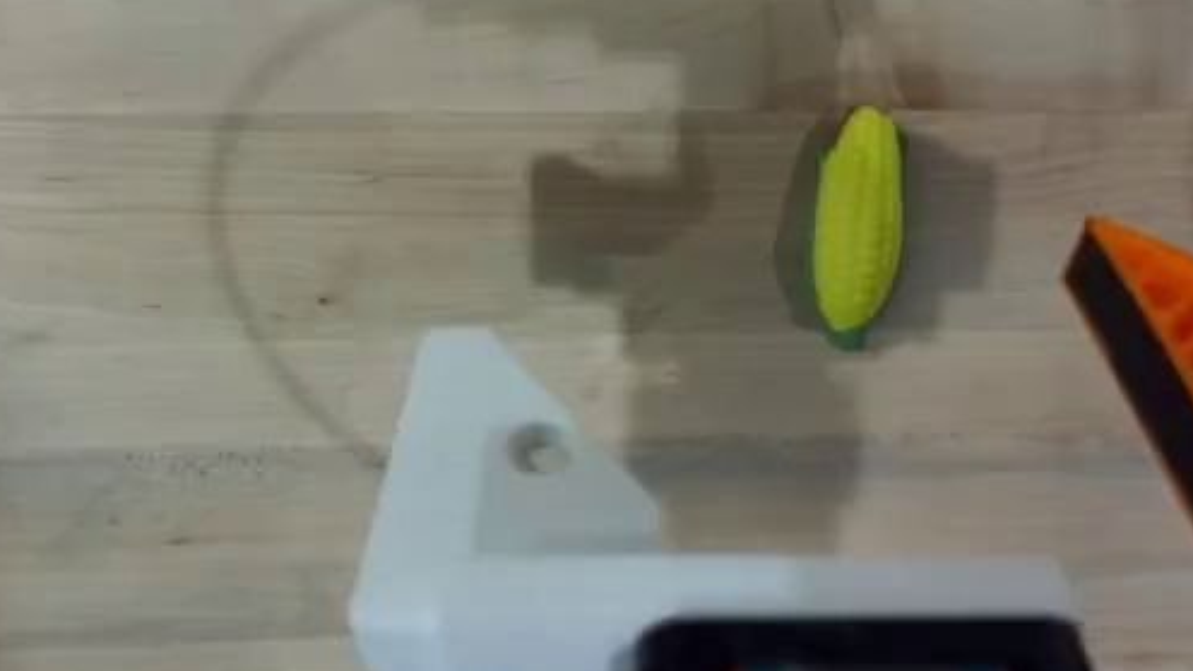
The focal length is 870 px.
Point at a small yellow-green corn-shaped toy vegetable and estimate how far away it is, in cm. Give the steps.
Pixel: (857, 239)
Opposite edges: (848, 348), (867, 108)
Size in the image = sqrt((867 - 848)^2 + (348 - 108)^2) = 241 px
Physical size ≈ 9.4 cm
Depth = focal length * physical size / size in the image = 870 * 9.4 / 241 = 33.9 cm
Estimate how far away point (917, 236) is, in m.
0.36
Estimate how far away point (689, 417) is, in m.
0.36
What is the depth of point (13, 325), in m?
0.35
